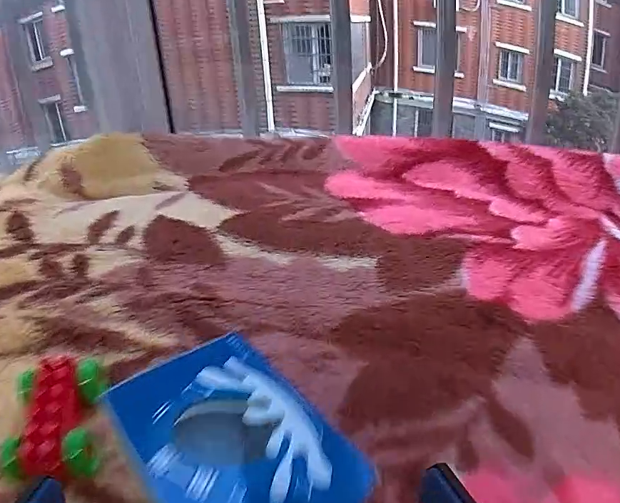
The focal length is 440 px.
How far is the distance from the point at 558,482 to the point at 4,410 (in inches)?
9.95

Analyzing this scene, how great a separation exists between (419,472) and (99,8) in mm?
425

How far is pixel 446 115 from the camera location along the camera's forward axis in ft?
1.50

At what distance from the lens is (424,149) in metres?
0.35

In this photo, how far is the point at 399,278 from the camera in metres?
0.24

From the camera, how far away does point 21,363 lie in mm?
189

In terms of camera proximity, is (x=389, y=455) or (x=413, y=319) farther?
(x=413, y=319)

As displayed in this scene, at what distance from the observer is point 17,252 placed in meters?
0.28

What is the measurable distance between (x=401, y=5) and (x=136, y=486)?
47.6cm

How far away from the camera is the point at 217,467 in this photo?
0.10 m

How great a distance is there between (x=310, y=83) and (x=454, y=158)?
0.677ft

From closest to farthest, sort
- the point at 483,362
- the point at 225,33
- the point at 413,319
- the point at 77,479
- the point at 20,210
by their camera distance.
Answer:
1. the point at 77,479
2. the point at 483,362
3. the point at 413,319
4. the point at 20,210
5. the point at 225,33

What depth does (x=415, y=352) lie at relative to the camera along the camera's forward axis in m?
0.20

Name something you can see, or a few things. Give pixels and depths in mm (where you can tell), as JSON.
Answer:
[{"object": "barred window", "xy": [309, 52]}, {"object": "blue carton", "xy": [245, 487], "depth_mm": 90}, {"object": "floral blanket", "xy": [310, 259], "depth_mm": 256}]

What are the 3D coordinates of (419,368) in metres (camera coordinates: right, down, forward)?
(0.050, 0.051, 0.190)

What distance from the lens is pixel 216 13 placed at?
1.443ft

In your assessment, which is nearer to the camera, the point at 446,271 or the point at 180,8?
the point at 446,271

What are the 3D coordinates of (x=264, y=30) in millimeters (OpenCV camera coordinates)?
(-40, -254, 451)
